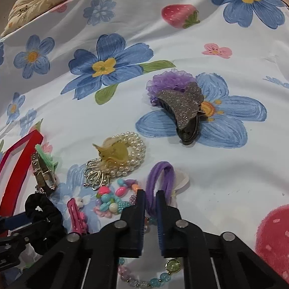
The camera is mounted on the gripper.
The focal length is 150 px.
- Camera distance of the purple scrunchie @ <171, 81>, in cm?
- About 21.8 centimetres.
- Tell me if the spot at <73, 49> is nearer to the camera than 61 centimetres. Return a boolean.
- True
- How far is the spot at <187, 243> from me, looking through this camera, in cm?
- About 5.9 centimetres.
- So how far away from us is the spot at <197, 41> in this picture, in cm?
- About 33.9 centimetres.
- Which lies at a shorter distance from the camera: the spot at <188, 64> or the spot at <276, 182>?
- The spot at <276, 182>.
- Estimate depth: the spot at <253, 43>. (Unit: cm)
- About 26.3 centimetres.
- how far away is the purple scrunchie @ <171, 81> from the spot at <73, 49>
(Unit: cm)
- About 38.7 centimetres.
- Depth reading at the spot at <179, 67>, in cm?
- About 29.6 centimetres.
